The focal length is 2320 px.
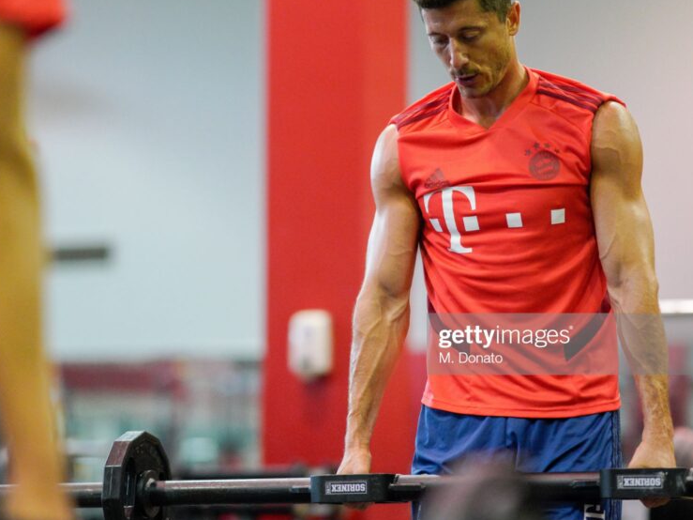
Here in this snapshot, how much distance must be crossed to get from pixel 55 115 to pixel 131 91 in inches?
45.1

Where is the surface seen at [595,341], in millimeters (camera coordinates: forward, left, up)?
(4638, -498, -162)

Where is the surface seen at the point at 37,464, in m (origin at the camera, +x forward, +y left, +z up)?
(1.80, 0.24, -0.16)

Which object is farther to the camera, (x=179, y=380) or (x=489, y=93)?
(x=179, y=380)

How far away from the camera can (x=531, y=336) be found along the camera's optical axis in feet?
15.2

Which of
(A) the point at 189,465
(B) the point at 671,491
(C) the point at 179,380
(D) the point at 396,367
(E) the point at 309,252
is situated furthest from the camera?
(C) the point at 179,380

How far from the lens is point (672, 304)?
7223mm

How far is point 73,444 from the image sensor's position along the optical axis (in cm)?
1398

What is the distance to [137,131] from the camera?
17.2m

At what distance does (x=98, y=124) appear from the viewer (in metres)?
17.5

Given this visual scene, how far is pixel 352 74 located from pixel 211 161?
9.84 meters

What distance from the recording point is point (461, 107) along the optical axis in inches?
188

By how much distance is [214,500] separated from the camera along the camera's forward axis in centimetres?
479

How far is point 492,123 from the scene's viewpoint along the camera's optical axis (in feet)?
15.4

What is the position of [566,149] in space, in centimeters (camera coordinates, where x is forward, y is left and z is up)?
(453, -43, 21)

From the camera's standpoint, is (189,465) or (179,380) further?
(179,380)

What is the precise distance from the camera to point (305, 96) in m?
6.80

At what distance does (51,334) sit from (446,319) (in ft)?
9.56

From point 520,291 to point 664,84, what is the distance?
0.62 meters

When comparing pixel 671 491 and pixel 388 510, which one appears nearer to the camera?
pixel 671 491

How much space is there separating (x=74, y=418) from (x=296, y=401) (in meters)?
10.3

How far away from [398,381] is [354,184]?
1.04 m

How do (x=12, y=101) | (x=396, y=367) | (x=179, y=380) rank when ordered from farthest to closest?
1. (x=179, y=380)
2. (x=396, y=367)
3. (x=12, y=101)
